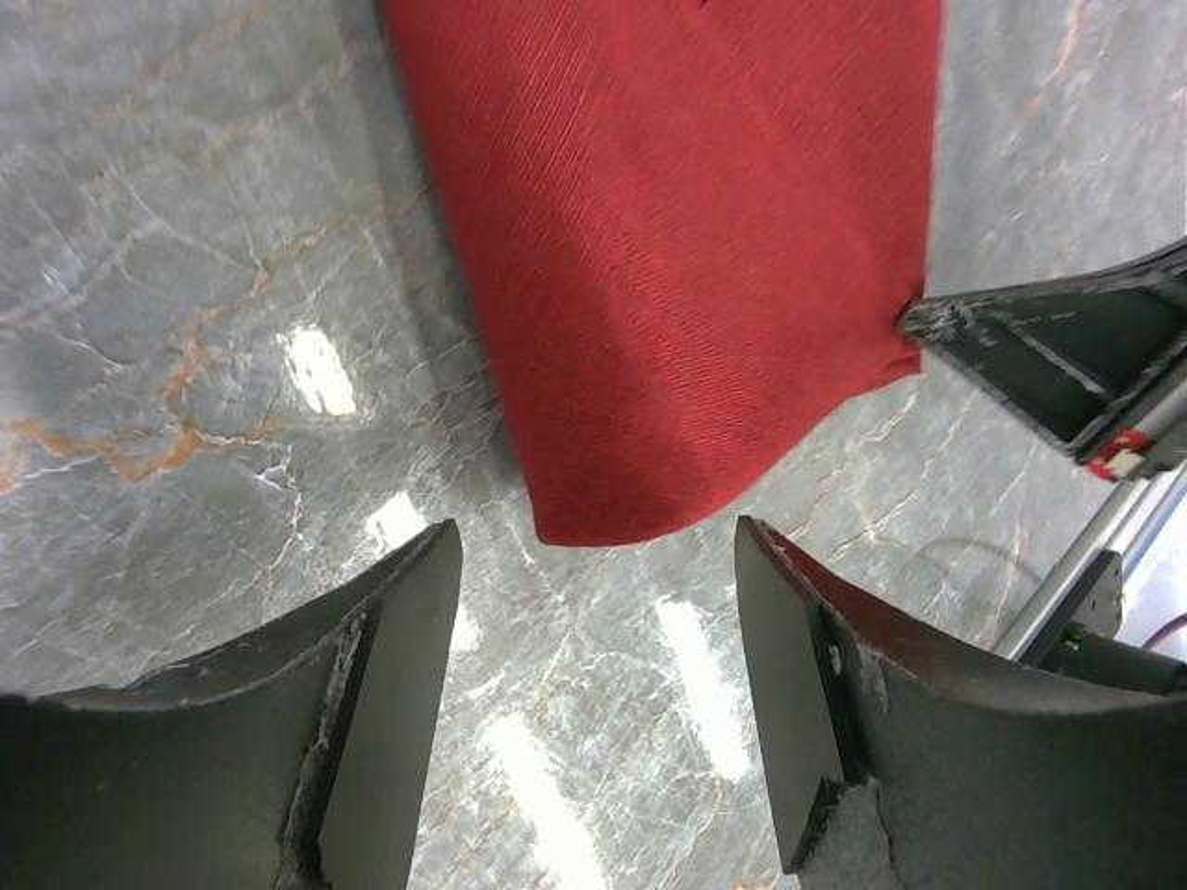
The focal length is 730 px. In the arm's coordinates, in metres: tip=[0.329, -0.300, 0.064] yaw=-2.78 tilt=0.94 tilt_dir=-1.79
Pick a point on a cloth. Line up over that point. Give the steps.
Cloth: pixel (687, 184)
Spot straight below the gripper: (472, 496)
Offset right in the picture ≈ 0.064 m
Offset up in the picture ≈ 0.086 m
Picture right, in the arm's axes = (cos(yaw), sin(yaw)) = (cos(-2.78), sin(-2.78)) = (-0.935, -0.354)
Picture up, in the arm's axes = (-sin(yaw), cos(yaw)) = (0.354, -0.935)
Move = offset right × picture right + offset up × picture up = 0.064 × (-0.935, -0.354) + 0.086 × (0.354, -0.935) = (-0.029, -0.103) m
Goal = tip + move = (0.329, -0.300) + (-0.029, -0.103) = (0.300, -0.403) m
Distance to move = √((-0.029)² + (-0.103)²) = 0.107 m
Lined up before the move (within 0.02 m)? 0.107 ≥ 0.02, so no
